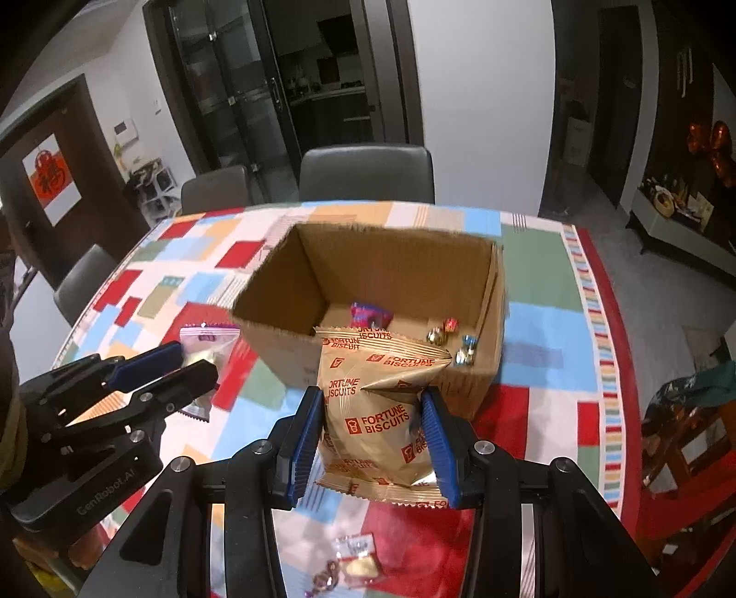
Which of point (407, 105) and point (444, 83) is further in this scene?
point (407, 105)

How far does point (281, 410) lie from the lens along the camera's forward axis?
336 millimetres

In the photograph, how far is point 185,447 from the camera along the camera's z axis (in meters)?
0.309

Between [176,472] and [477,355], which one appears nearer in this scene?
[176,472]

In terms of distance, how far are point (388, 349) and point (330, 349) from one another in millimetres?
27

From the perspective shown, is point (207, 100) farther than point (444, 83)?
Yes

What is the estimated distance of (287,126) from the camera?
1.280 meters

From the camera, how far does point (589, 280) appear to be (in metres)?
0.392

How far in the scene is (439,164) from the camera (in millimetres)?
1198

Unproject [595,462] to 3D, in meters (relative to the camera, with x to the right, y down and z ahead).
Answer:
(0.264, 0.173, 0.223)

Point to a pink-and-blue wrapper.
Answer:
(368, 315)

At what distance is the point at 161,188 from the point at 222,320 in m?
1.946

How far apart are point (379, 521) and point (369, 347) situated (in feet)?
0.762

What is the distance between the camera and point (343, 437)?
0.109m

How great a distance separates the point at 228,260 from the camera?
0.572 metres

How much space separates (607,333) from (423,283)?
0.305 meters

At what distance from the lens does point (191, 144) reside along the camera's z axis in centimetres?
137.9

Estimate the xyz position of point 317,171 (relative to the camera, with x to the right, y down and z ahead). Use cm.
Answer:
(-14.8, -39.3, 68.9)
